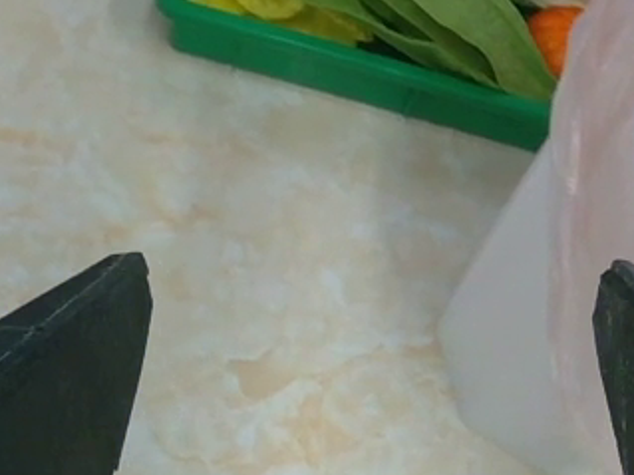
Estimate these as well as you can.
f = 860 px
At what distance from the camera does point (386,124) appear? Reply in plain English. Somewhere near 617 millimetres.
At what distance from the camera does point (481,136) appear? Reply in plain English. Somewhere near 628 millimetres.
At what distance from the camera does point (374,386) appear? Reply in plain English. Somewhere near 534 millimetres.
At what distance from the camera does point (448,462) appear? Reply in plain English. Somewhere near 525 millimetres.
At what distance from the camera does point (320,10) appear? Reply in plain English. Somewhere near 585 millimetres.
